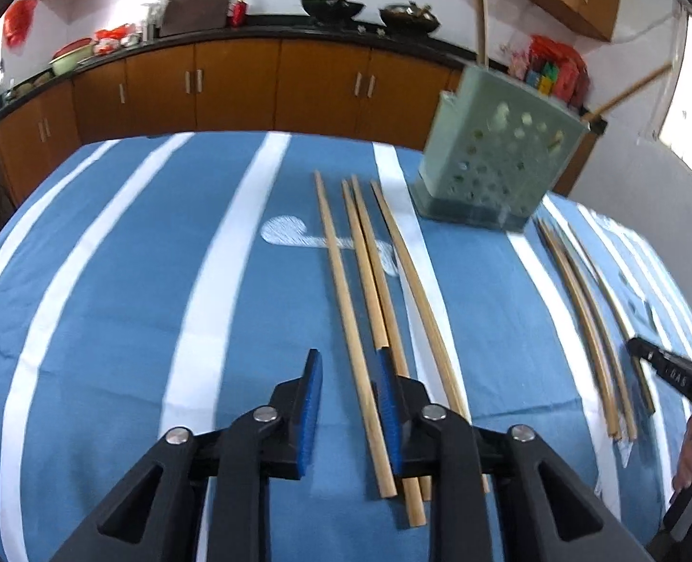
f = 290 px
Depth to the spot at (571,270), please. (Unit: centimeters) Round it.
~25 centimeters
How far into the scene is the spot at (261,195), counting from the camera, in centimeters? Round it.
~24 centimeters
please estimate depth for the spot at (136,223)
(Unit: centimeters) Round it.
~19 centimeters
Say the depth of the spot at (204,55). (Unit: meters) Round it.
~0.87 meters
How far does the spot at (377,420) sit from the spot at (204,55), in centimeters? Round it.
~142 centimeters
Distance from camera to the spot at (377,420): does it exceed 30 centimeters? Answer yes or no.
no
